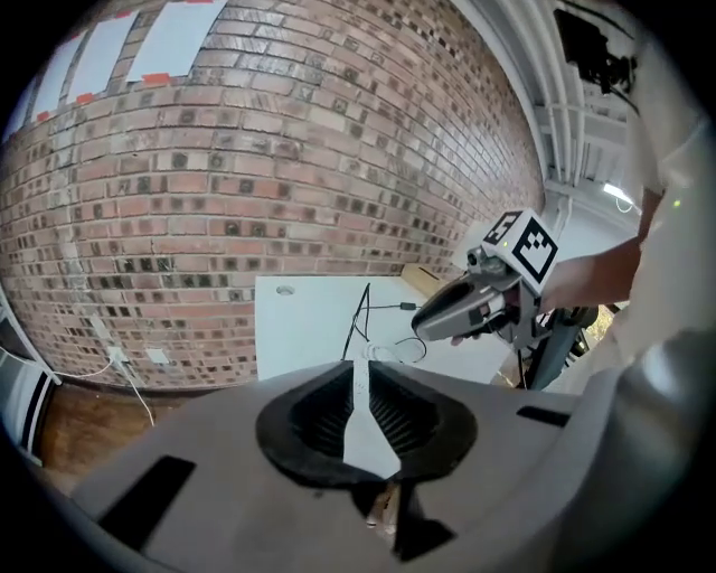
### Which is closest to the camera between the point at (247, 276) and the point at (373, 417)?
It's the point at (373, 417).

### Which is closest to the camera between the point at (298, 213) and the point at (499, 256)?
It's the point at (499, 256).

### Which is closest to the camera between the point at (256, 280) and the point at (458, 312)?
It's the point at (458, 312).

